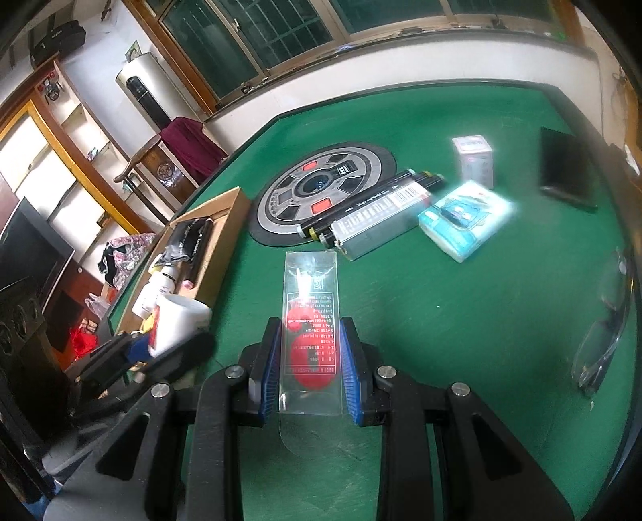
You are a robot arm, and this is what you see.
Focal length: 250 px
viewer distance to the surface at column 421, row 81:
43.2 cm
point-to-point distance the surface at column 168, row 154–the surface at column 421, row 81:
112.5 cm
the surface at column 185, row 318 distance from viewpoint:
11.7 cm
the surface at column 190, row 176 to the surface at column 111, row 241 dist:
75.2 cm
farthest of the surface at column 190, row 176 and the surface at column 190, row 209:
the surface at column 190, row 176
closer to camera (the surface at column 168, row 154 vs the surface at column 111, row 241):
the surface at column 168, row 154
